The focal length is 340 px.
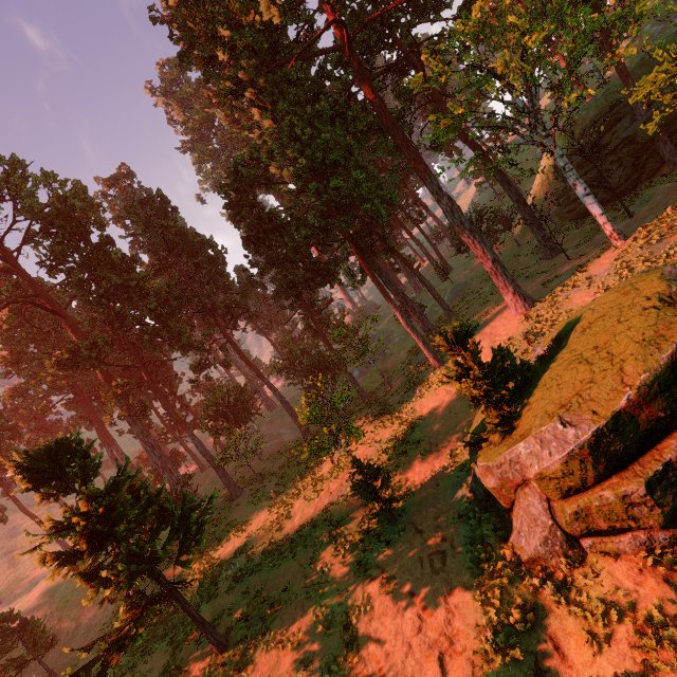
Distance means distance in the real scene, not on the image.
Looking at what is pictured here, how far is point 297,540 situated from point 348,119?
1040 inches

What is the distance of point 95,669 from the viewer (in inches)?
849

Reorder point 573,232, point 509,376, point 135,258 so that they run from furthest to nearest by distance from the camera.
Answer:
point 135,258
point 573,232
point 509,376

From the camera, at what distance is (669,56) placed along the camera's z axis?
880 cm

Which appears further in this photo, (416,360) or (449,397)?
(416,360)

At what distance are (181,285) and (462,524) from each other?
35.8 m

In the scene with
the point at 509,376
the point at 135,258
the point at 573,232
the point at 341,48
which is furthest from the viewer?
the point at 135,258

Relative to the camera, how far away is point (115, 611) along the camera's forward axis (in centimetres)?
2722

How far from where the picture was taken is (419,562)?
40.5 feet

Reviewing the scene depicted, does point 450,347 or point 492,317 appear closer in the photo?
point 450,347

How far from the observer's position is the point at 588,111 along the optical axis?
31641mm

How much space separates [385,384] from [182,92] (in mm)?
62767

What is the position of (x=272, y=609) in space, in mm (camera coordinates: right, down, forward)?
(-2887, 11848, 14781)

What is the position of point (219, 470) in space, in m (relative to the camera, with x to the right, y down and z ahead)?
(-10.64, 11.78, 30.27)

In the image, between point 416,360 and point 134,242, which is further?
point 134,242

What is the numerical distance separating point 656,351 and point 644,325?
0.75 m

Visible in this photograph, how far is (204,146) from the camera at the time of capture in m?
63.3

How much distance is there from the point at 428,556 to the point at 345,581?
389 centimetres

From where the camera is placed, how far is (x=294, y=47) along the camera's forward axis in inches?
926

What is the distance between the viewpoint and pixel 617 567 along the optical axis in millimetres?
8297

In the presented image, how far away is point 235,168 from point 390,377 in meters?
24.1

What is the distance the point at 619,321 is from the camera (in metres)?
8.19

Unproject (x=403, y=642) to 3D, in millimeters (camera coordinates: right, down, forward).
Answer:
(2003, 9363, 10422)
